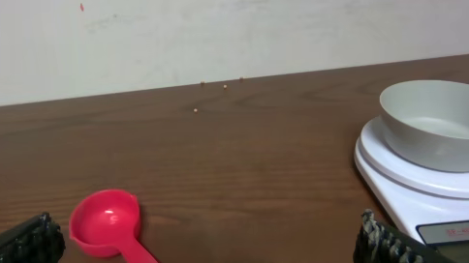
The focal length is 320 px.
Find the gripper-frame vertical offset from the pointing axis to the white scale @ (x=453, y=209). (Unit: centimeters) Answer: 11.2 cm down
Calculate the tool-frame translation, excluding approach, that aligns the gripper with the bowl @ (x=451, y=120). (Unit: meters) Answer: 0.265 m right; 0.073 m down
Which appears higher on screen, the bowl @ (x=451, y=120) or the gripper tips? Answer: the bowl @ (x=451, y=120)
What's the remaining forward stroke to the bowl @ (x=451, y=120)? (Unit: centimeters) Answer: roughly 24.1 cm
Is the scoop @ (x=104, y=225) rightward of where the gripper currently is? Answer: no
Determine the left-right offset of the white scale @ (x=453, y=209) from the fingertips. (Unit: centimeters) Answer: 21.1 cm right
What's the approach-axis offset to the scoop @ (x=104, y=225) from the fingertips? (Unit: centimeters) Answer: roughly 16.6 cm
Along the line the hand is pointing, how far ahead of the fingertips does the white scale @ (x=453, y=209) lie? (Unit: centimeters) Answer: roughly 14.1 cm
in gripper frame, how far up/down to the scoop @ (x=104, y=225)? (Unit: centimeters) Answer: 15.4 cm down
